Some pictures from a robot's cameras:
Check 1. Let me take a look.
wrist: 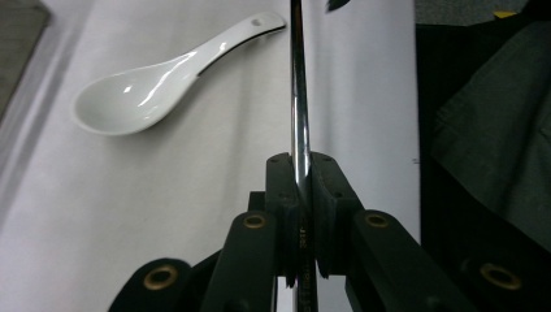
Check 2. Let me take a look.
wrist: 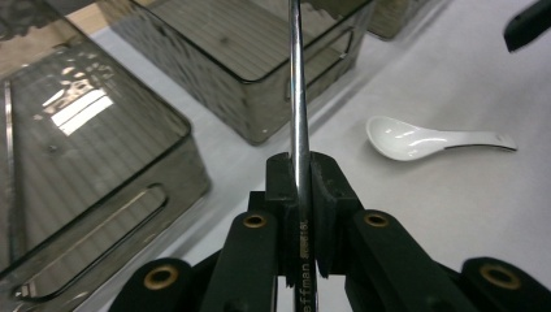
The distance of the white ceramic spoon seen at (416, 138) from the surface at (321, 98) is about 92 mm.
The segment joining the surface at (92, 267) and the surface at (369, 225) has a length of 169 mm.
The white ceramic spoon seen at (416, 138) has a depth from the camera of 235 mm.
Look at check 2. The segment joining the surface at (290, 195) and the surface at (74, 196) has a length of 213 mm.
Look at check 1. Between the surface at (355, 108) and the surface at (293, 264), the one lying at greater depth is the surface at (355, 108).
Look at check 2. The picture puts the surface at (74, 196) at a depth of 219 mm.
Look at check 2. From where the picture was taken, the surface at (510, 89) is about 278 mm away.
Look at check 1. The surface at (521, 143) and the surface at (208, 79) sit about 224 mm from each other.
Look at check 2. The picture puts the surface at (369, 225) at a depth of 68 mm.
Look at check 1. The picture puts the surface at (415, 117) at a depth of 163 mm.
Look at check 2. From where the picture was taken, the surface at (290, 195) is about 81 mm away.
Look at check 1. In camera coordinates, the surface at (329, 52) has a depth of 179 mm.
